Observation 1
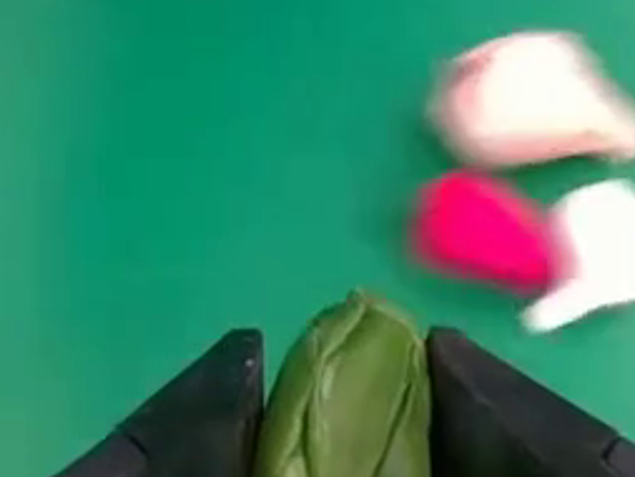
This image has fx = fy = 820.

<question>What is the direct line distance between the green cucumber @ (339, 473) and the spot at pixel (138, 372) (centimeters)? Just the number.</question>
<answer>13.5</answer>
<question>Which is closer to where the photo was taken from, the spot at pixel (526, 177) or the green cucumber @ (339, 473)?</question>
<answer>green cucumber @ (339, 473)</answer>
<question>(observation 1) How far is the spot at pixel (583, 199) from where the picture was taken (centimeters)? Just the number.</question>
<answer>22.2</answer>
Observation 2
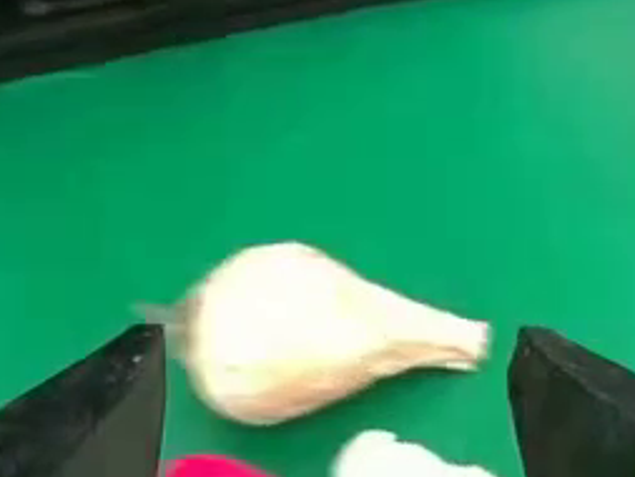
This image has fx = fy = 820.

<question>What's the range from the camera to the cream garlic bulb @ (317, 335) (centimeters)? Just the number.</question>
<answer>17.5</answer>
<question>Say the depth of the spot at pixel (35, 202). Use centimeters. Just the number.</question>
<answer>25.2</answer>
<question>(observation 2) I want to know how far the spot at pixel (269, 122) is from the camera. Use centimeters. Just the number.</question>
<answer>27.6</answer>
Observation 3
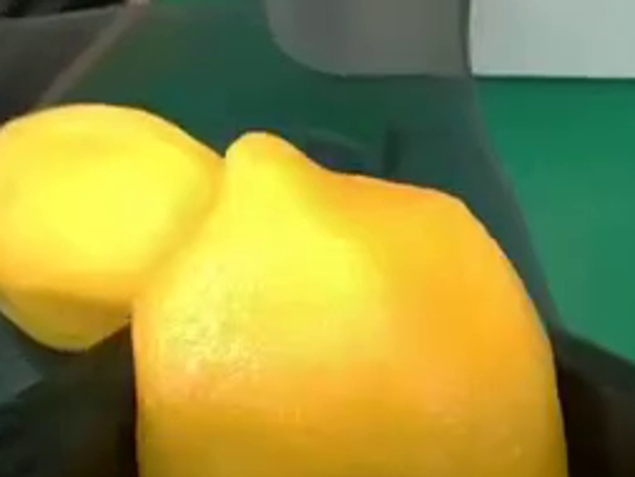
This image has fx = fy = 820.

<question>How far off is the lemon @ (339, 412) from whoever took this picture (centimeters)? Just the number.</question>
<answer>8.1</answer>
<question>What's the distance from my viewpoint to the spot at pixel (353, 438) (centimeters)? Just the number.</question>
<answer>8.0</answer>
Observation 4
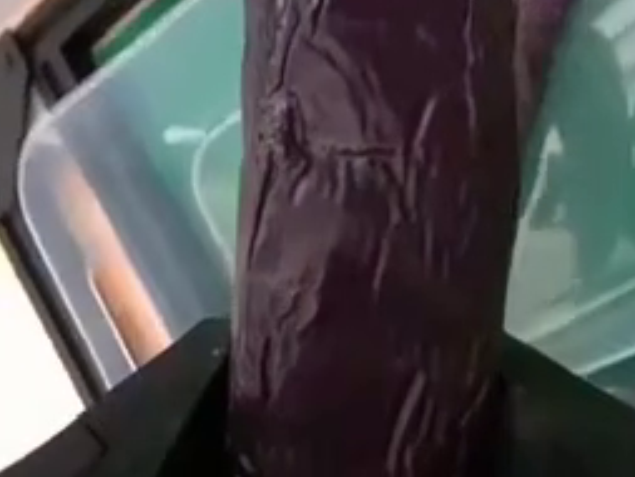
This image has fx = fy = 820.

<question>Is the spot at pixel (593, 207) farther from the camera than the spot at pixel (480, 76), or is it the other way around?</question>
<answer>spot at pixel (593, 207)</answer>
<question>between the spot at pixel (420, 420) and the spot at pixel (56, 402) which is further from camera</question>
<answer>spot at pixel (56, 402)</answer>
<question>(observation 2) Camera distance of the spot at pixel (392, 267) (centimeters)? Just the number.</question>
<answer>22.8</answer>
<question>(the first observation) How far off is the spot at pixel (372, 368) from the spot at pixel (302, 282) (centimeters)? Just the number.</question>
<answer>13.6</answer>
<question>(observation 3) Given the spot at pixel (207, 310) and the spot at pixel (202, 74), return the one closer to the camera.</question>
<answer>spot at pixel (207, 310)</answer>
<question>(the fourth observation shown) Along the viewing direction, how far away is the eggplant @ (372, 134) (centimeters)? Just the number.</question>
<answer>7.5</answer>
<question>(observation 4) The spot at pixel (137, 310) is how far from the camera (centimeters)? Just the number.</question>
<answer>34.3</answer>
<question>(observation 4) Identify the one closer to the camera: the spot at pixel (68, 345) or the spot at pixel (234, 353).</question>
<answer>spot at pixel (234, 353)</answer>
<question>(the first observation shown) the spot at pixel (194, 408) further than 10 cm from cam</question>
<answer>no</answer>
